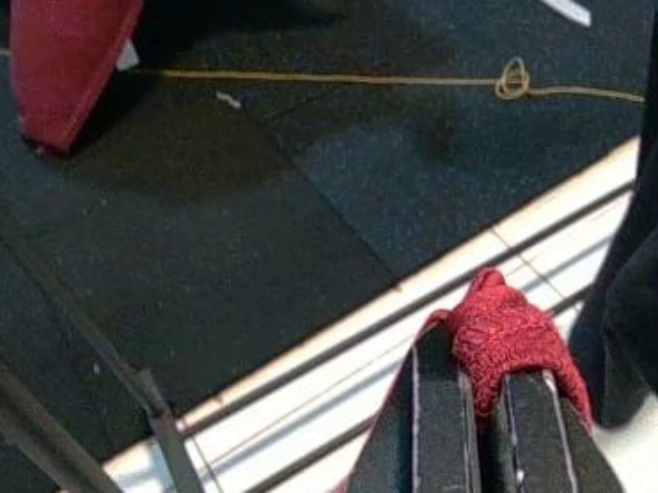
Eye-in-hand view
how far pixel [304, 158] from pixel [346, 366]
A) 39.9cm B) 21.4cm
A)
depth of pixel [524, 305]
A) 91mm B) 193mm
A)
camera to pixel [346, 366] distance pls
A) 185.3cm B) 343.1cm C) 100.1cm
C)
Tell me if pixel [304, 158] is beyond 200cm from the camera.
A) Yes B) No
B)
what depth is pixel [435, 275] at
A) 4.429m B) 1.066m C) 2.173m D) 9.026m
B)
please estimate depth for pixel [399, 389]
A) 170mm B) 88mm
B)
